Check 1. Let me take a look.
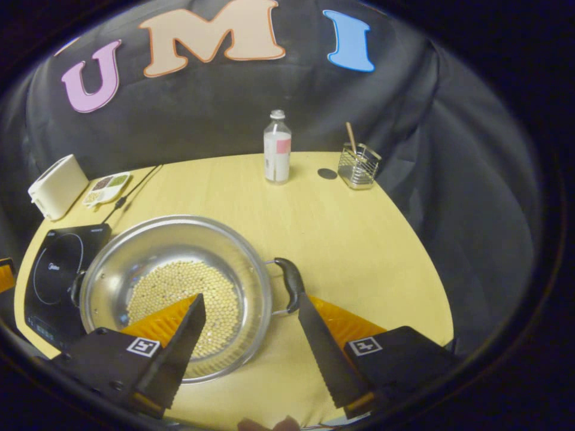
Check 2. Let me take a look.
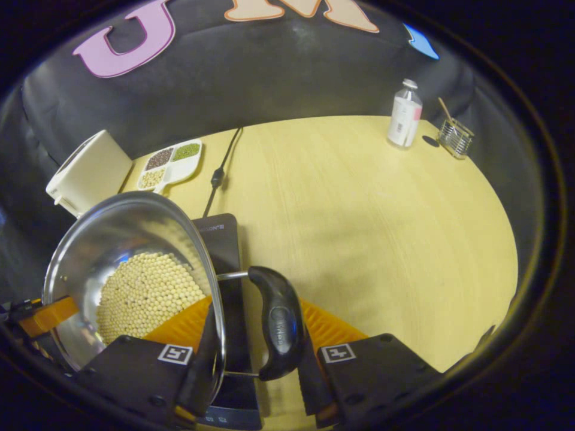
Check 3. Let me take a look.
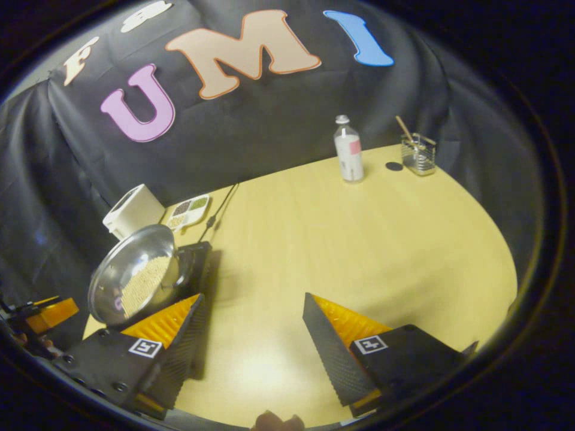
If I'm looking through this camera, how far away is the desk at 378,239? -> 342 millimeters
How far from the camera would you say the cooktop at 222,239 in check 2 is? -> 201 millimeters
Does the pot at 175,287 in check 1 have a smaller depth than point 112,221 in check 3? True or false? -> true
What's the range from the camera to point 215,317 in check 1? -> 222 millimeters
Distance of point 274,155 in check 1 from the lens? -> 408 millimeters
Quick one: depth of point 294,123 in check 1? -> 522 millimeters
